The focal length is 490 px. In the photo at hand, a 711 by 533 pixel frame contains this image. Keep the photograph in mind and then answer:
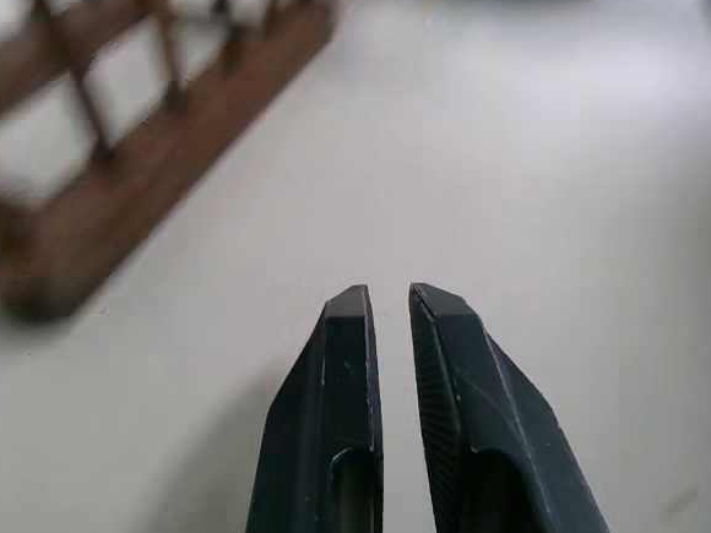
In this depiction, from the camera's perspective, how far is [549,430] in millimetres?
64

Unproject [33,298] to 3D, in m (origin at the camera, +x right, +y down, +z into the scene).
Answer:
(-0.088, 0.009, 0.130)

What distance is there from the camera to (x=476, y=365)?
69 millimetres

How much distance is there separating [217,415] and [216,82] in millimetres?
132

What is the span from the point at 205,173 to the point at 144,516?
115 millimetres

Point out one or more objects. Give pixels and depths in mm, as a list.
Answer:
- wooden dish rack (110, 148): 151 mm

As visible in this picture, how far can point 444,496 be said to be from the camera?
6.7cm

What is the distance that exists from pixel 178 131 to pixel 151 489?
0.117m

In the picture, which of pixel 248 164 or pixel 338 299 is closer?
pixel 338 299

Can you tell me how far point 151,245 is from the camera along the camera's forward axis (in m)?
0.152

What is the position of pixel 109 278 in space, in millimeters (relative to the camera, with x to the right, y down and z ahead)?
(-74, 4, 143)

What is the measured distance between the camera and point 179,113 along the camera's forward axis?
0.558 ft

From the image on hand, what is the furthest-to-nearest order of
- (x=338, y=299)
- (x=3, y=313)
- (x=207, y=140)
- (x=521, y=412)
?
(x=207, y=140) → (x=3, y=313) → (x=338, y=299) → (x=521, y=412)

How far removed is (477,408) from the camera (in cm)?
6.3

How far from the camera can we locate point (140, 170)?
0.154m

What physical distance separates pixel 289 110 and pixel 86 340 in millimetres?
121

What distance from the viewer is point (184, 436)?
0.360ft
